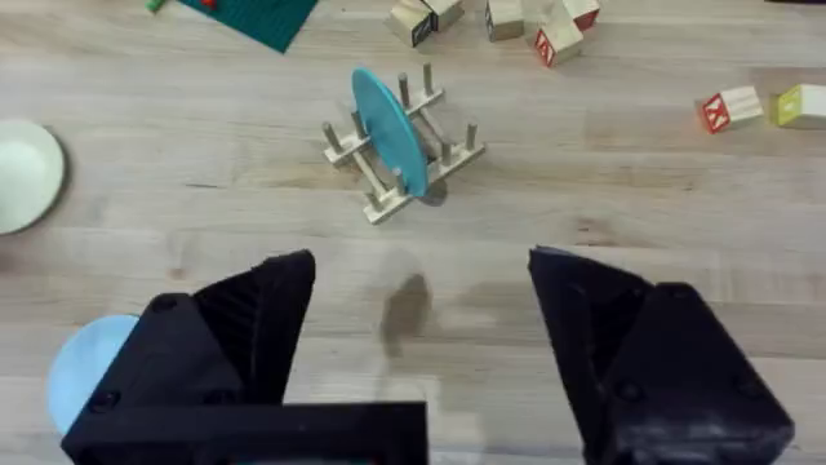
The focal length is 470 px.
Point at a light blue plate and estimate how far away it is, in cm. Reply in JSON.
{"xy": [90, 349], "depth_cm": 42.1}
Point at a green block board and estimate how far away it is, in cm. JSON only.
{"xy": [267, 20], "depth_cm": 48.7}
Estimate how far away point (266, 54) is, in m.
0.481
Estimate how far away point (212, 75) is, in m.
0.478
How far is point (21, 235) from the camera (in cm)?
45.1
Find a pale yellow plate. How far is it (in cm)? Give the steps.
Pixel: (32, 162)
Opposite edges: (32, 123), (32, 222)
Apparent size = 222 - 123 = 99 px
Actual size ≈ 10.2 cm
Depth = focal length · actual size / apparent size = 470 · 10.2 / 99 = 48.4 cm
